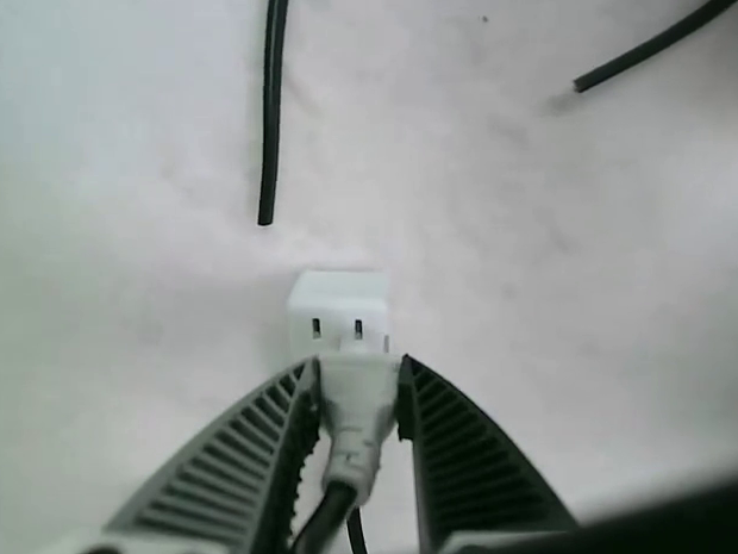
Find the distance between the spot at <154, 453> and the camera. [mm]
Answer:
The camera is 199 mm from the spot at <154, 453>.
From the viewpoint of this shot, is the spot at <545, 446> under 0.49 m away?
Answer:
Yep.
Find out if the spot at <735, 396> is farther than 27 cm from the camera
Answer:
Nope.
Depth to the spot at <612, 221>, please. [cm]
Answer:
Roughly 15.9 cm.
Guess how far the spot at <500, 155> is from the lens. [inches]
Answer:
Depth: 5.7 in.
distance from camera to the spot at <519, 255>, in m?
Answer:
Close to 0.163 m.
